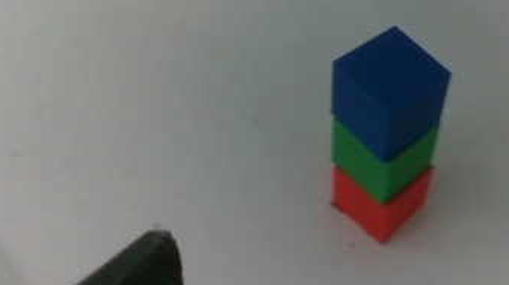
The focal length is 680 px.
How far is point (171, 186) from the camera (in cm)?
51.3
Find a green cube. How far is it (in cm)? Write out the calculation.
Position in the image: (382, 177)
Edge pixels: (332, 159), (427, 165)
Size in the image = sqrt((427 - 332)**2 + (165 - 159)**2) = 95 px
Real size ~ 6.4 cm
Distance = focal length * real size / size in the image = 680 * 6.4 / 95 = 45.8 cm
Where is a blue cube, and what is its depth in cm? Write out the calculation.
Position in the image: (390, 80)
Edge pixels: (348, 54), (430, 130)
Size in the image = sqrt((430 - 348)**2 + (130 - 54)**2) = 112 px
Real size ~ 7.0 cm
Distance = focal length * real size / size in the image = 680 * 7.0 / 112 = 42.5 cm
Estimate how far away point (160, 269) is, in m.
0.103
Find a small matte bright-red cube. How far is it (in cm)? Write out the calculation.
Position in the image: (379, 217)
Edge pixels: (334, 205), (422, 204)
Size in the image = sqrt((422 - 334)**2 + (205 - 204)**2) = 88 px
Real size ~ 6.4 cm
Distance = focal length * real size / size in the image = 680 * 6.4 / 88 = 49.5 cm
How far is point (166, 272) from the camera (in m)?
0.106
